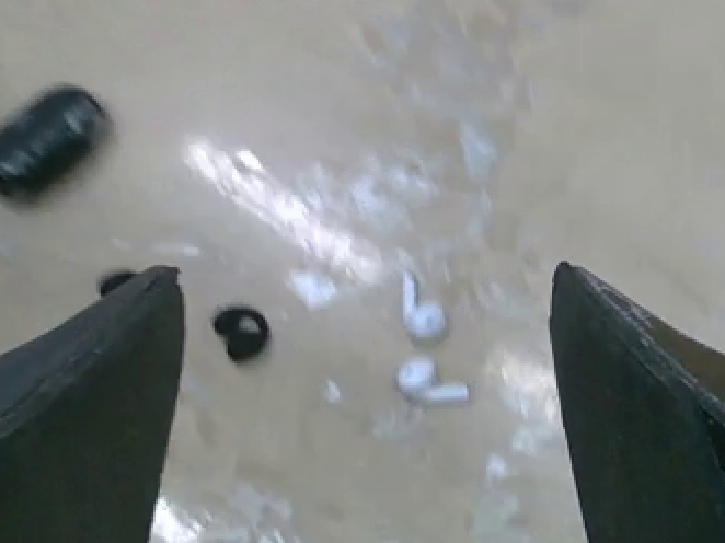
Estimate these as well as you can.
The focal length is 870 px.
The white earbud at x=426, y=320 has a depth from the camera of 0.375 m.
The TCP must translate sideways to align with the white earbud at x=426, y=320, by 0.025 m to the right.
